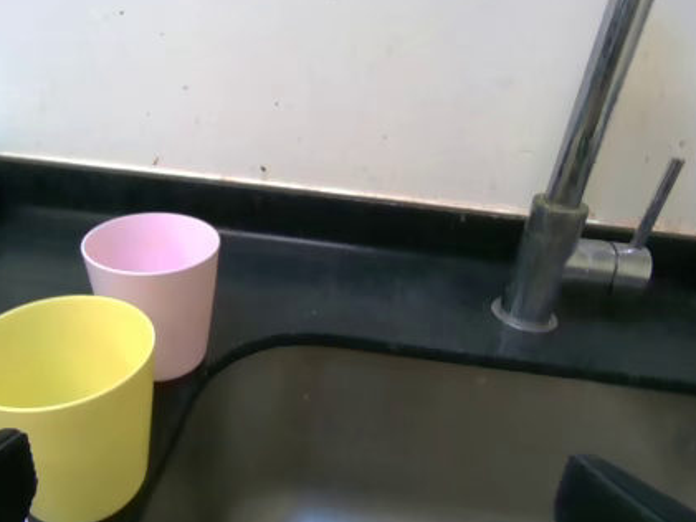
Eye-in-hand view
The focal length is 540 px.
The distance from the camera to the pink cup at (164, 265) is 33.6 cm.
